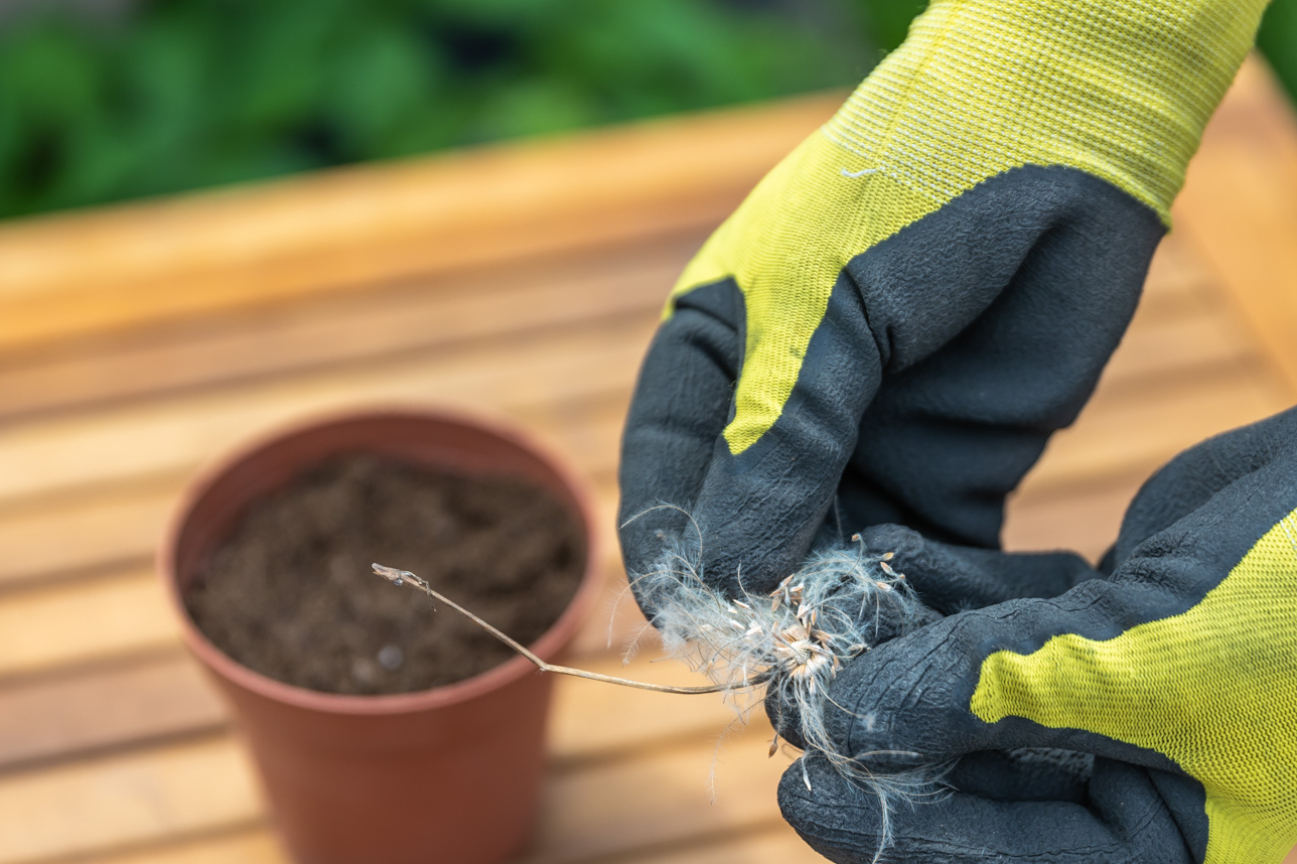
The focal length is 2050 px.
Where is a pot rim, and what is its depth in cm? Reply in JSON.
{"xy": [411, 697], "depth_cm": 53.8}
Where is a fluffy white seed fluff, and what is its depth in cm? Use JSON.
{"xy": [798, 649], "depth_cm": 45.7}
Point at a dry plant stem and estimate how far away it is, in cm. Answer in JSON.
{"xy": [531, 657], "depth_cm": 49.1}
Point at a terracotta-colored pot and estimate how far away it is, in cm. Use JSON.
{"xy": [387, 747], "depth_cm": 54.9}
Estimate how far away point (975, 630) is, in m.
0.452
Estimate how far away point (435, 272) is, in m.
0.786
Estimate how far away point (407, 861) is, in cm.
59.4
